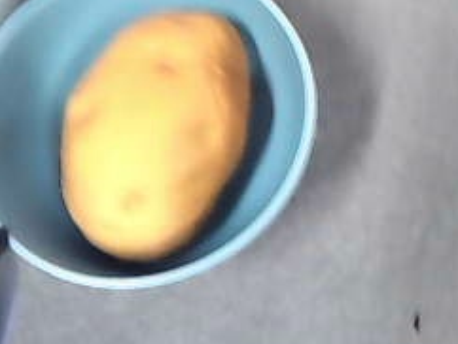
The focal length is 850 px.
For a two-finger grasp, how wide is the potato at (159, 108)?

Just about 6 centimeters.

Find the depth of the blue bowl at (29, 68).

I'd say 32 centimeters.

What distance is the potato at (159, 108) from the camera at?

About 29 centimeters.

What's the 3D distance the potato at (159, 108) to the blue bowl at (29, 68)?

Somewhere around 6 centimeters.

